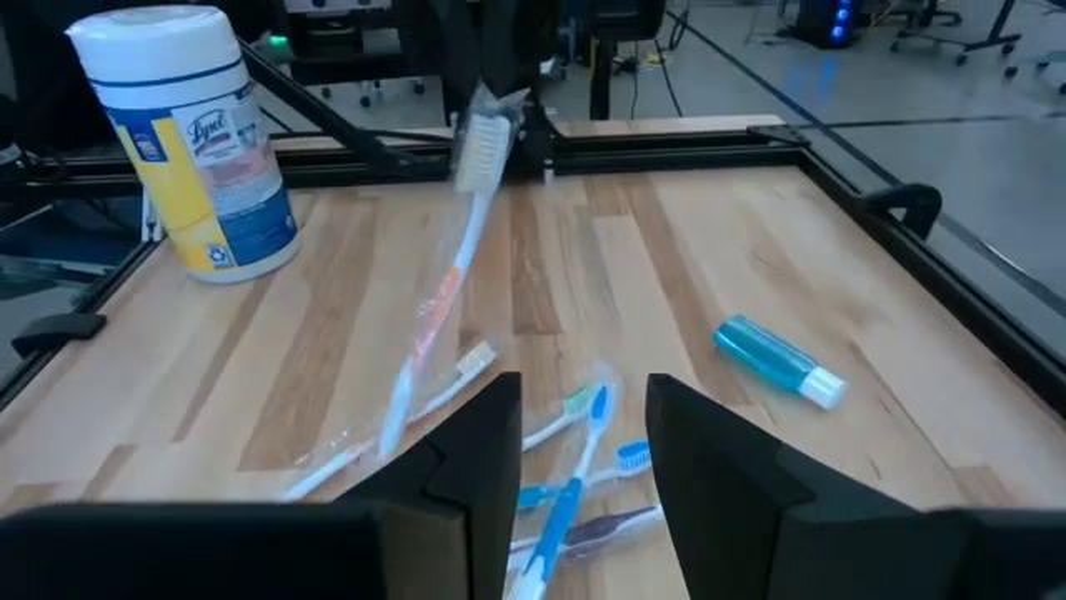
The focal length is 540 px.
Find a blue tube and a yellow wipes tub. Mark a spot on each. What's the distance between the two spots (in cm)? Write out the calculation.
Blue tube: pixel (750, 344), depth ≈ 39.2 cm
Yellow wipes tub: pixel (157, 50), depth ≈ 38.0 cm
Offset in the image plane ≈ 47.3 cm
Depth offset = 39.2 − 38.0 = 1.2 cm
Straight-line distance = √(offset in the image plane² + depth offset²) = √(47.3² + 1.2²) = 47.3 cm
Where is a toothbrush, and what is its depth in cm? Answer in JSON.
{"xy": [597, 425], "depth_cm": 33.0}
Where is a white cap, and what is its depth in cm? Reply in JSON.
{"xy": [823, 385], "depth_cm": 35.7}
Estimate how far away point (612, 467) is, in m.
0.325
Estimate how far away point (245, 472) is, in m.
0.335
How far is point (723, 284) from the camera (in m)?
0.479
